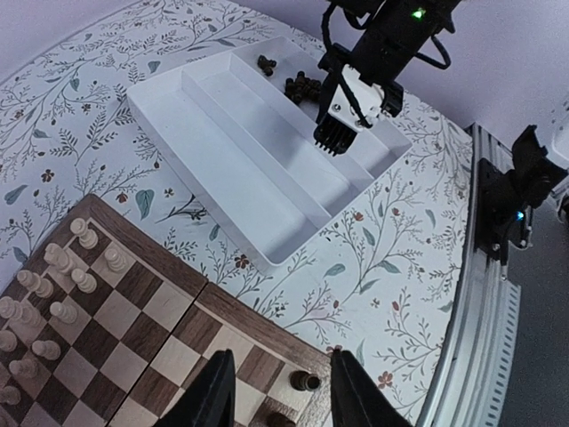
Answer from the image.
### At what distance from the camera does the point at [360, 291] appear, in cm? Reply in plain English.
It's roughly 29.4 cm from the lens.

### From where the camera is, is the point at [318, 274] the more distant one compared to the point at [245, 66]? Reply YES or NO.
NO

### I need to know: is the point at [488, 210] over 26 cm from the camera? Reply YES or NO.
YES

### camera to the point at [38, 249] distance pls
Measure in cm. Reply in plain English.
Looks like 20.9 cm.

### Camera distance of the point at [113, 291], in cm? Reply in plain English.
About 21.2 cm from the camera.

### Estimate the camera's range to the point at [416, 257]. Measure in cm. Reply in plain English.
About 33.1 cm from the camera.

